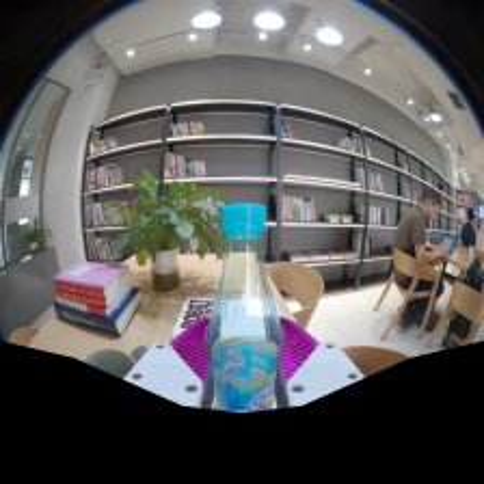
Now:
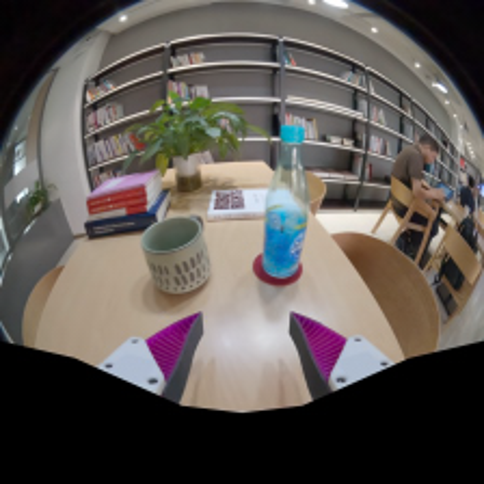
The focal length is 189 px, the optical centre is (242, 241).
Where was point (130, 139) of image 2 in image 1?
[126, 210]
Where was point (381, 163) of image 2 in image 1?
[381, 233]
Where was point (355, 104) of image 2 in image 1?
[352, 174]
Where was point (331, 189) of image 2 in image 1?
[331, 271]
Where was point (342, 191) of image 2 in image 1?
[342, 271]
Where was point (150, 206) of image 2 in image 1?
[111, 310]
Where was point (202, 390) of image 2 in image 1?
out of view
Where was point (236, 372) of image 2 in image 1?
out of view
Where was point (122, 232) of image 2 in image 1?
[85, 327]
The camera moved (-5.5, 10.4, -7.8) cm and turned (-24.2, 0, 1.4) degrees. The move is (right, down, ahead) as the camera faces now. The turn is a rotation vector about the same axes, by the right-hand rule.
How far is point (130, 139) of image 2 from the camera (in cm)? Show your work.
Same point in image 1: (126, 210)
Lens distortion: too large to triangulate
Depth by eye ≈ 150.1 cm
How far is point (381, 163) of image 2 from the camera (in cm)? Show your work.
Same point in image 1: (381, 233)
Lens distortion: too large to triangulate
Depth by eye ≈ 204.4 cm
